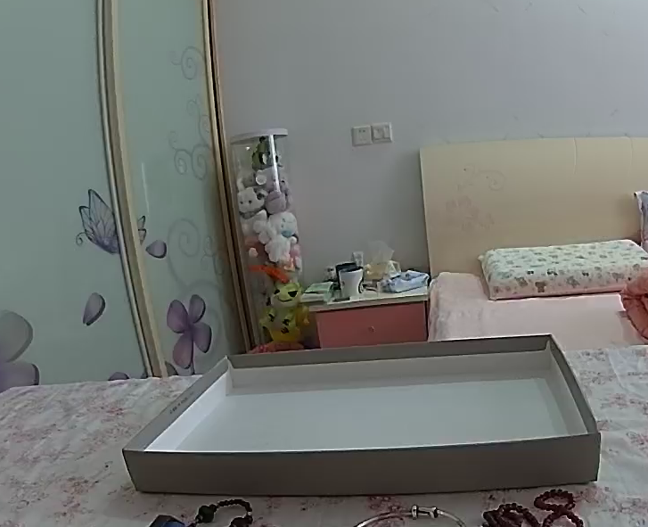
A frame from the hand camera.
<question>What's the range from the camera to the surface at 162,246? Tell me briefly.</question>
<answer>1.92 m or so.</answer>
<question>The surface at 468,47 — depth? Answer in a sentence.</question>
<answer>It's roughly 2.24 m from the lens.</answer>
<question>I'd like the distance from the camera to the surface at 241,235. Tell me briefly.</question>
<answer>2.56 m from the camera.</answer>
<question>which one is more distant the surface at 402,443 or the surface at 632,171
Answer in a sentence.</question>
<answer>The surface at 632,171 sits farther back.</answer>
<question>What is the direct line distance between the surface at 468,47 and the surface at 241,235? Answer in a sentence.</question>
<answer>They're about 1.32 m apart.</answer>
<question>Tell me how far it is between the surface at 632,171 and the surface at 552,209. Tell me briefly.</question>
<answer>About 0.41 m, straight-line.</answer>
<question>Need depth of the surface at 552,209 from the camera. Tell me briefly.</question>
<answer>Depth: 2.18 m.</answer>
